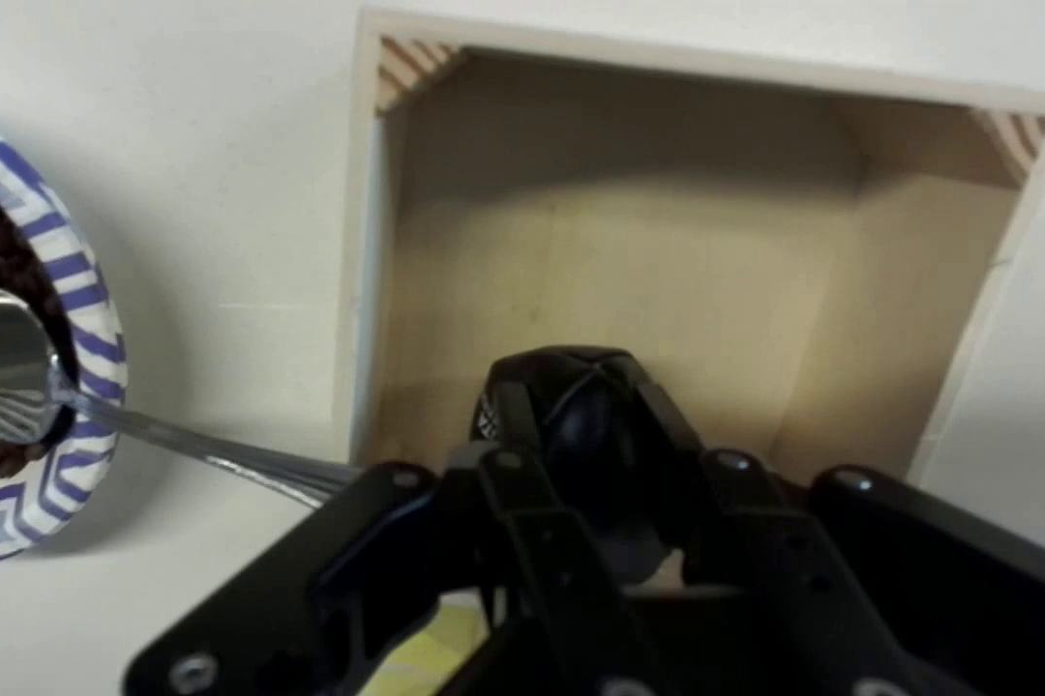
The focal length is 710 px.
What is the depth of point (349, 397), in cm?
16.4
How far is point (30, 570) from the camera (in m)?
0.26
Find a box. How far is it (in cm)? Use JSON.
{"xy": [749, 218], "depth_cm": 19.8}
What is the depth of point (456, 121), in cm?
19.2
